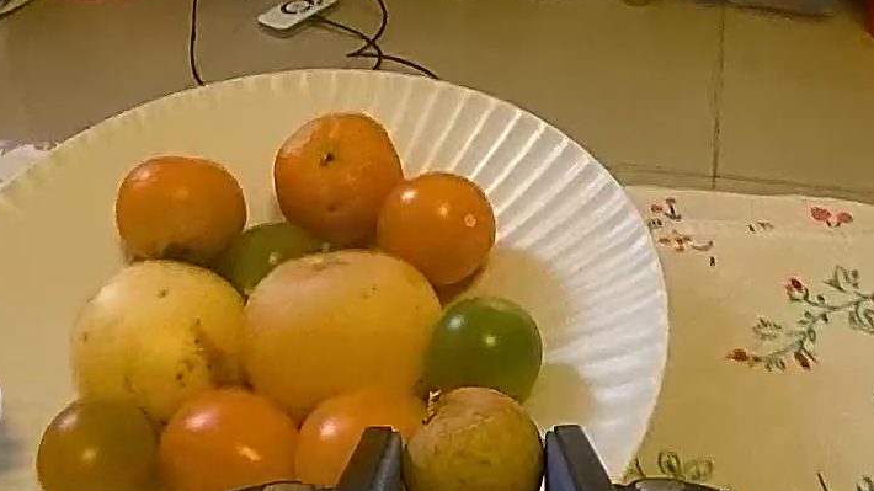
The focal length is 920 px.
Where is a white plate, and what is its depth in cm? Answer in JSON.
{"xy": [24, 263], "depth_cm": 25.9}
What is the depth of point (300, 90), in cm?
30.1
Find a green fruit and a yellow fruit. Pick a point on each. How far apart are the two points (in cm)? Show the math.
Green fruit: at (481, 342), depth ≈ 20.6 cm
Yellow fruit: at (345, 320), depth ≈ 21.1 cm
Offset across the image ≈ 3.2 cm
Depth offset = 21.1 - 20.6 = 0.5 cm
Distance = √(offset across the image² + depth offset²) = √(3.2² + 0.5²) = 3.2 cm
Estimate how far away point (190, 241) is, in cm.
24.7
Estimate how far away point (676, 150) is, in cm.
85.3
